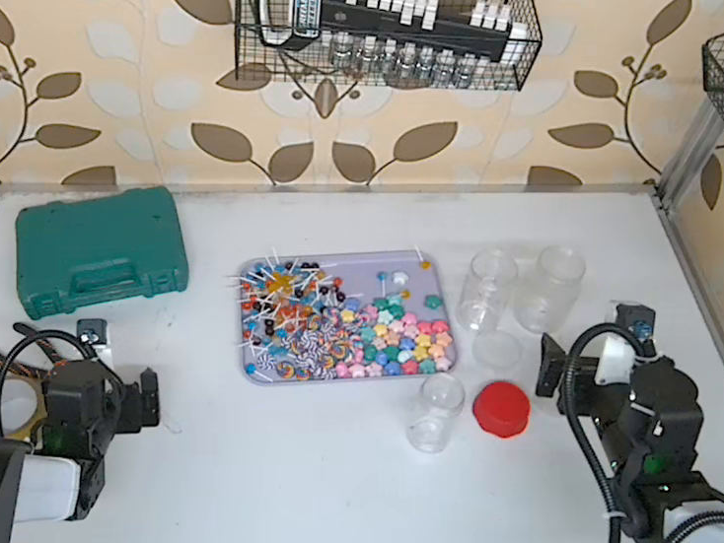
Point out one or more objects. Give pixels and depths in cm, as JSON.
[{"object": "clear plastic jar lid", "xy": [493, 351], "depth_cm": 102.8}, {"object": "black socket set rack", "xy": [293, 6], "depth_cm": 87.3}]
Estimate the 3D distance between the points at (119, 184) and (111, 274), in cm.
23.7
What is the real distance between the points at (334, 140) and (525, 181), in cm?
34.7
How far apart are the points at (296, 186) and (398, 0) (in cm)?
47.3
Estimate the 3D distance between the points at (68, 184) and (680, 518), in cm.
101.4
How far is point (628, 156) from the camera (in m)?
1.21
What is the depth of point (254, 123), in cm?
115.9
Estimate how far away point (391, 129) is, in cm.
117.2
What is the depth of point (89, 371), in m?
0.76
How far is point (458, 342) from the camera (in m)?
1.03
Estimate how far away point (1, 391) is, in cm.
82.5
